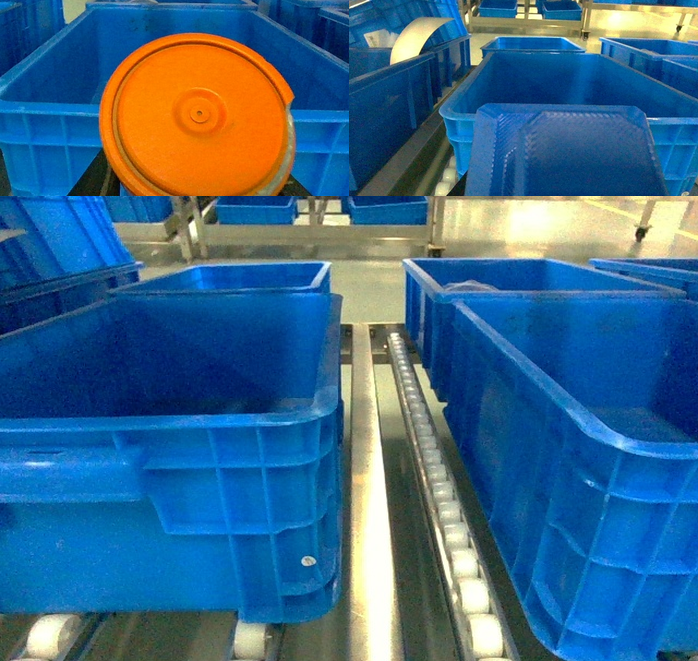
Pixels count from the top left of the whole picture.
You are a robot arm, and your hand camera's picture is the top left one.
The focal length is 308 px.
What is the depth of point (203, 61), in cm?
6.9
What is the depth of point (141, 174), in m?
0.063
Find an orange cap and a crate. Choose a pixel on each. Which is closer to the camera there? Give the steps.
Orange cap: at (198, 121), depth ≈ 6.4 cm
Crate: at (164, 22), depth ≈ 60.4 cm
Compare the depths: 6.4 < 60.4
Closer to the camera: orange cap
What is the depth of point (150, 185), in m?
0.062
